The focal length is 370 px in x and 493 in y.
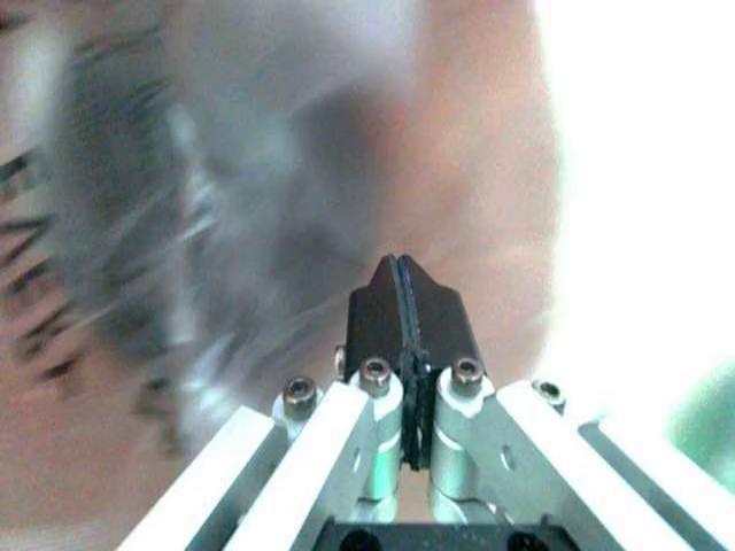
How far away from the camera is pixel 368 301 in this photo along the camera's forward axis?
0.396 ft

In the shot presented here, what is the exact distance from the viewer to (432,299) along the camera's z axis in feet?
0.386

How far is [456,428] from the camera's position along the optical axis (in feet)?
0.286
